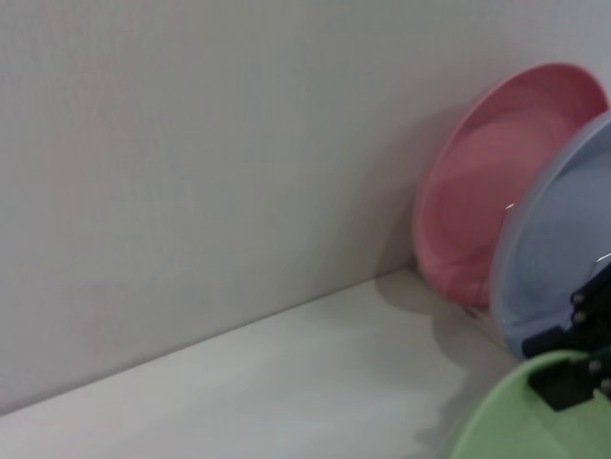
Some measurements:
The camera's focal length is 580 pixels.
### Give me the depth of the lavender plate. (in millimeters) Digits only.
408

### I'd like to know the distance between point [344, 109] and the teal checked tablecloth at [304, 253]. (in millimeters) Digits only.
Not in view

### How far back from the lens is the pink plate in millimeters? Digits only.
457

